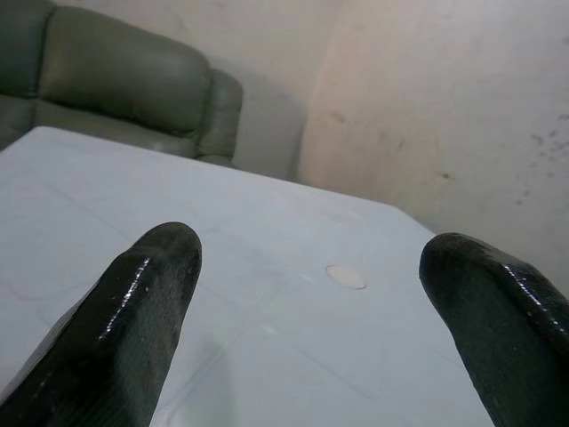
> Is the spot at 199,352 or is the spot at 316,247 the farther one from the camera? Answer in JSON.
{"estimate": "spot at 316,247"}
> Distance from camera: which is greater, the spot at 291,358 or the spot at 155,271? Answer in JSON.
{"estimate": "spot at 291,358"}
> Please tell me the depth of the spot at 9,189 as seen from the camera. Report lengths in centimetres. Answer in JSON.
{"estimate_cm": 35.3}
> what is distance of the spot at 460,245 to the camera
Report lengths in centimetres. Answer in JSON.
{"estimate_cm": 8.7}
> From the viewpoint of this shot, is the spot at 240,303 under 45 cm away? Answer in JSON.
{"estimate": true}
